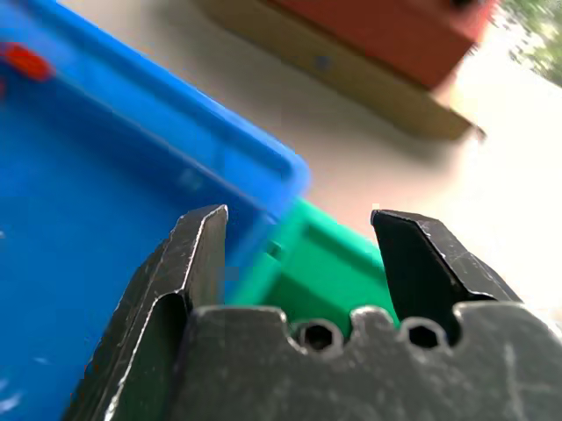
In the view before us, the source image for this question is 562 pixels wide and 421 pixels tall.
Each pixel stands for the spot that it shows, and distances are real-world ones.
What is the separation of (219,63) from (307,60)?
7.8cm

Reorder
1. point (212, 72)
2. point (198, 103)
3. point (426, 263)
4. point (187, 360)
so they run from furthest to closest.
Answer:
point (212, 72), point (198, 103), point (426, 263), point (187, 360)

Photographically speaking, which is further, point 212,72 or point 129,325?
point 212,72

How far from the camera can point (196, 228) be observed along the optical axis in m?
0.077

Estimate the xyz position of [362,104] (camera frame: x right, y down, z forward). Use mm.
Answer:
(80, -97, 322)

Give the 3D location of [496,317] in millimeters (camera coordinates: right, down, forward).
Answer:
(38, 19, 59)

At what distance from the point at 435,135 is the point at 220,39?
218 millimetres

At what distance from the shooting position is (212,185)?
0.754 feet

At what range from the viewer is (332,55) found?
29.5cm

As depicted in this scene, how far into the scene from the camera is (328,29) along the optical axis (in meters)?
0.282

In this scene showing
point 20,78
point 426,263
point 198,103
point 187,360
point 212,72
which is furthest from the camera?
point 212,72

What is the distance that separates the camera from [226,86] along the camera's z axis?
29.1 cm

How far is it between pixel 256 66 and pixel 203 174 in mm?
134

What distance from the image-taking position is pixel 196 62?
0.968 ft

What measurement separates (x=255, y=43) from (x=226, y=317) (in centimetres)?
30.7

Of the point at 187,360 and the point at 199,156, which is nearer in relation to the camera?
the point at 187,360

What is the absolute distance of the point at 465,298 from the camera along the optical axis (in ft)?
0.201

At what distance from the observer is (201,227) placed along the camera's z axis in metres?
0.078

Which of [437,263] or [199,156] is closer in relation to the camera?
[437,263]

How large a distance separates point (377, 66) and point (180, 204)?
0.199 m

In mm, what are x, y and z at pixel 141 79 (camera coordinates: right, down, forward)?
(-77, -74, 197)

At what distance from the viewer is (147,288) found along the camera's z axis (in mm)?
62

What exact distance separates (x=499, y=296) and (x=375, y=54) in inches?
10.68
